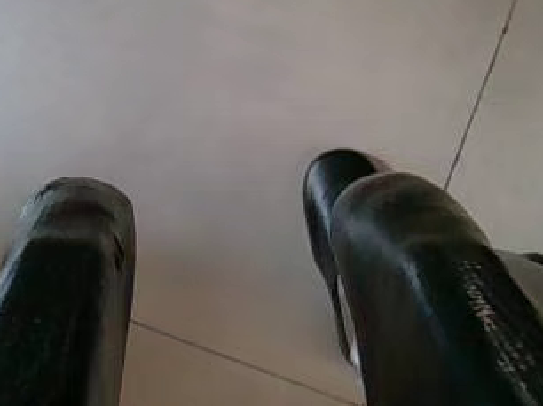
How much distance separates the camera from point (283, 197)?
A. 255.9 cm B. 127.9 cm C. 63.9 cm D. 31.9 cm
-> C
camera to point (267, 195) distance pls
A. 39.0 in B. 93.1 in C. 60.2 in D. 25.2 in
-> D
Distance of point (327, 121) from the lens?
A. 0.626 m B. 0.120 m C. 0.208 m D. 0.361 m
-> A
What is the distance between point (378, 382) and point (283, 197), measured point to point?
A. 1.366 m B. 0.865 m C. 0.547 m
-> C
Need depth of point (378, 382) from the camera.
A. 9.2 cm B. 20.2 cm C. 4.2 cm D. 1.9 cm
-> A
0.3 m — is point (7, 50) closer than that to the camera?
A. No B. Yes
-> A
